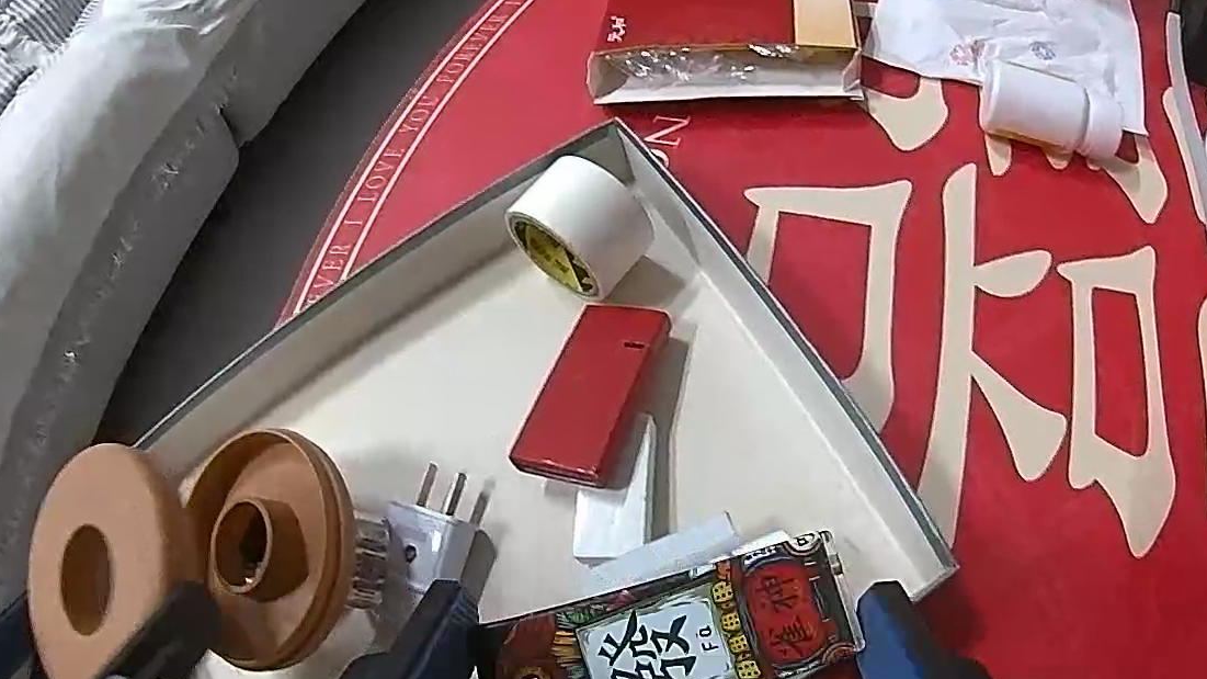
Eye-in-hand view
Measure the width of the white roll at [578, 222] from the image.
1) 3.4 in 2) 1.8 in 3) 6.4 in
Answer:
2
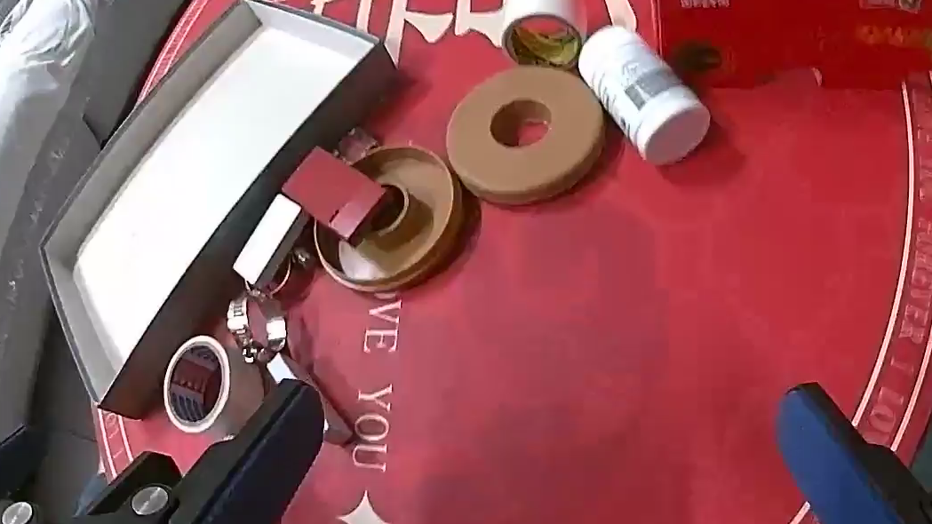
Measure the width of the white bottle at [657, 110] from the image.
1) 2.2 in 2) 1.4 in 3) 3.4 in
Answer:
2
